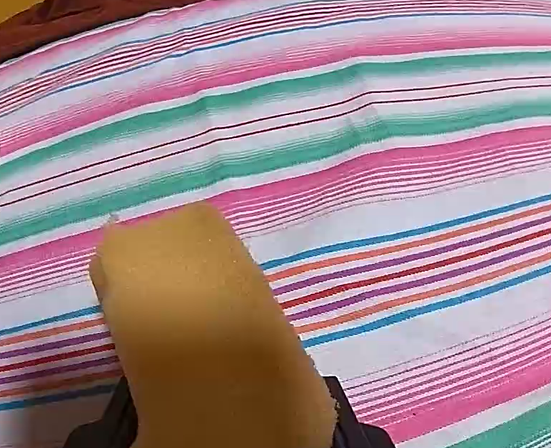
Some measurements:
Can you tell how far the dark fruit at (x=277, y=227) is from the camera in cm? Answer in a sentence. I can't spot any dark fruit.
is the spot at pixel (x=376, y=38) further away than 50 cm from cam no
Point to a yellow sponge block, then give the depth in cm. (x=201, y=359), 9.3 cm
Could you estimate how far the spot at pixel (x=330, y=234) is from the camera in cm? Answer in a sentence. It's about 16.1 cm away.
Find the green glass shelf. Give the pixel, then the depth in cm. I can't spot any green glass shelf.
